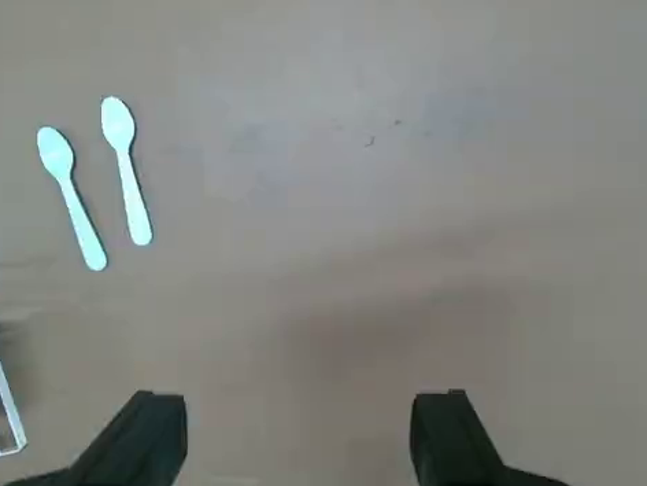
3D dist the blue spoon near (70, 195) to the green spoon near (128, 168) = 7.0 centimetres
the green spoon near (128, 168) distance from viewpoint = 56.6 centimetres
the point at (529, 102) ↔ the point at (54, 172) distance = 50.4 centimetres
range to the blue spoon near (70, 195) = 57.2 centimetres
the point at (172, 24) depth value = 54.3 centimetres
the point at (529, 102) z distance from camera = 53.8 centimetres
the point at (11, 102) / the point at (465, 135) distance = 48.0 centimetres
